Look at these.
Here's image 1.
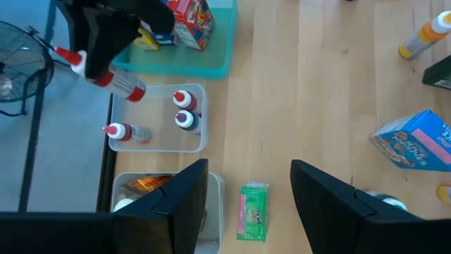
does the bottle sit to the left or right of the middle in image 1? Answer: right
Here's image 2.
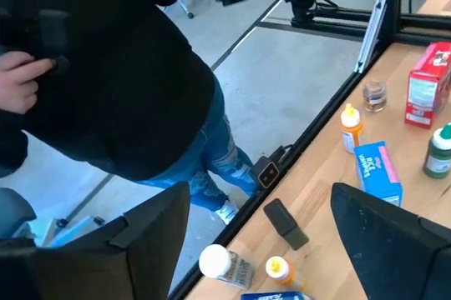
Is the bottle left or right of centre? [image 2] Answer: right
